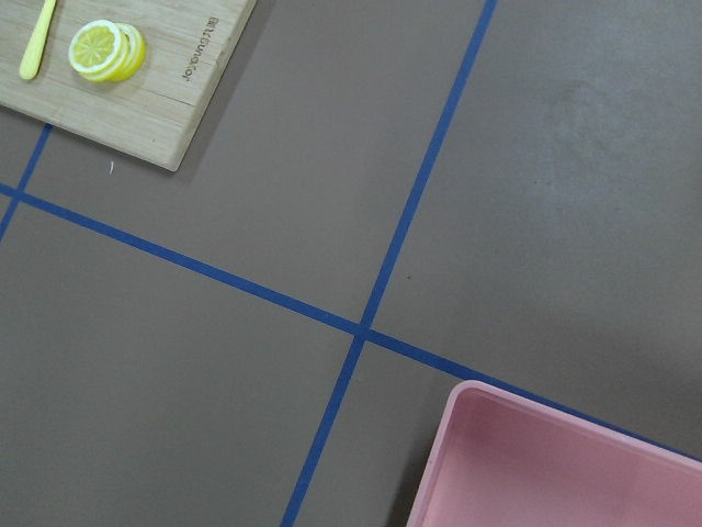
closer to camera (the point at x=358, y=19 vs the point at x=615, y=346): point at x=615, y=346
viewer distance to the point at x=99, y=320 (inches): 19.0
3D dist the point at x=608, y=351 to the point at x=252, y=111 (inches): 14.8
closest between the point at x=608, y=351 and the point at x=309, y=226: point at x=608, y=351
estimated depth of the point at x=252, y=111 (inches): 19.3
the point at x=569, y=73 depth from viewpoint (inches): 17.1
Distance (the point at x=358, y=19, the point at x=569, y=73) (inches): 7.9
